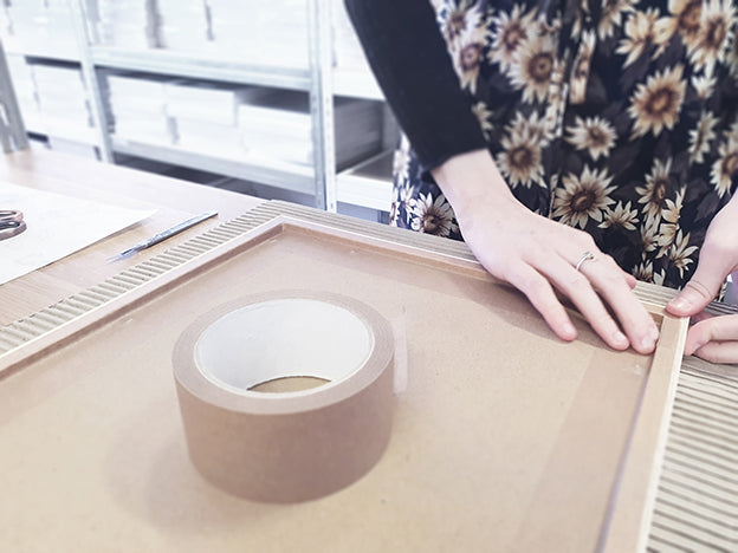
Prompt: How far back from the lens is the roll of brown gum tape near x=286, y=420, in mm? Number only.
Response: 465

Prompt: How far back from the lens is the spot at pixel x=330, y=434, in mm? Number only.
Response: 478

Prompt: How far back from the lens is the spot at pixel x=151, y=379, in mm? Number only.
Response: 573

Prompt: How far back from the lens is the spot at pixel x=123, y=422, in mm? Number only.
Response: 540

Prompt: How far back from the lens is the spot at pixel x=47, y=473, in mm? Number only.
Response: 509

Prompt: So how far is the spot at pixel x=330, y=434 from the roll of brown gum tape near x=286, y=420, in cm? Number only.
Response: 2.8

